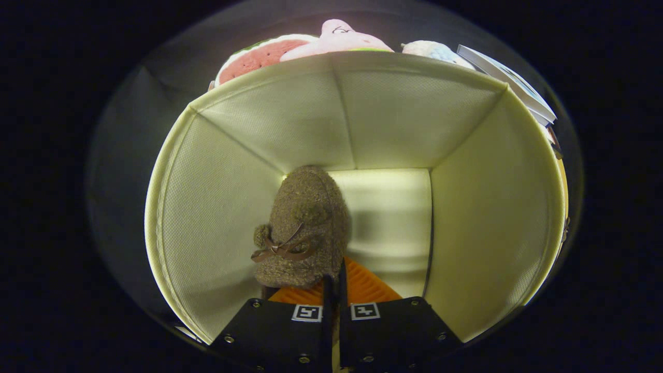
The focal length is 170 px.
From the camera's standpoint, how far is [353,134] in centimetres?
12.3

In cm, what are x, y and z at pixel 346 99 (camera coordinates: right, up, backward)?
(0.6, 6.1, -8.3)

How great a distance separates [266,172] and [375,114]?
0.13m

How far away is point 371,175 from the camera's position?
204 millimetres

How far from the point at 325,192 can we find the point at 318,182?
0.53 inches

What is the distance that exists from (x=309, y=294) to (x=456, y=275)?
5.17 inches

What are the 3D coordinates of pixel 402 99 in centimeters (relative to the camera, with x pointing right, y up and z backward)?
(3.7, 6.0, -7.7)

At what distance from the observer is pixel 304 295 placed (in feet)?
0.27

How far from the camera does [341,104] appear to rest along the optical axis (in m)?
0.09

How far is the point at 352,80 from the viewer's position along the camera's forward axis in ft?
0.22

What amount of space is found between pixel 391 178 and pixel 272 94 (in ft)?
0.55

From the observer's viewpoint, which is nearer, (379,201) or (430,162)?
(430,162)

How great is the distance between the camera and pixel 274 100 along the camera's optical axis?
0.267 ft

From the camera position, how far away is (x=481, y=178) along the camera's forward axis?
3.52 inches

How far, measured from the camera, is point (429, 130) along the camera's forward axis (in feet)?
0.34

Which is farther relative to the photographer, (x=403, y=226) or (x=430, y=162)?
(x=403, y=226)

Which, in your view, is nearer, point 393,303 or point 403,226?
point 393,303
